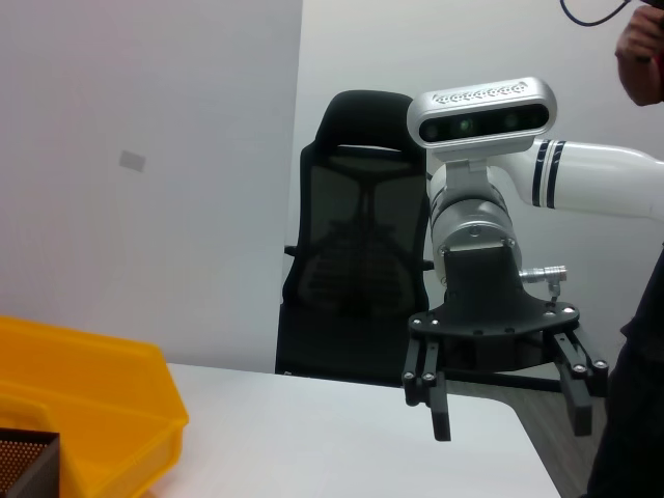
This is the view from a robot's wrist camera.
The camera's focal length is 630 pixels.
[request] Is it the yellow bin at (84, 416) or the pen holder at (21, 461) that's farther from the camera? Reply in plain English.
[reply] The yellow bin, I'd say.
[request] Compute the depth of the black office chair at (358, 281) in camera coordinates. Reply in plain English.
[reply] About 216 cm from the camera.
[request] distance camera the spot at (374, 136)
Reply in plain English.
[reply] 215 cm from the camera.
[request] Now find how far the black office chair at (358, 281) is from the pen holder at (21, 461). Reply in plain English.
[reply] roughly 178 cm
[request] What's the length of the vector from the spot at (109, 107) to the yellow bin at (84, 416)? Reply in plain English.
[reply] Approximately 40 cm.
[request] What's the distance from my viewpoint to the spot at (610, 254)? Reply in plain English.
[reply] Its depth is about 271 cm.
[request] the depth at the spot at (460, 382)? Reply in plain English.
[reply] About 305 cm.
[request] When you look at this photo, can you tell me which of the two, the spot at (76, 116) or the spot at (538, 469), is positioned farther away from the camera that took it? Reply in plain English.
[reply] The spot at (76, 116) is deeper.
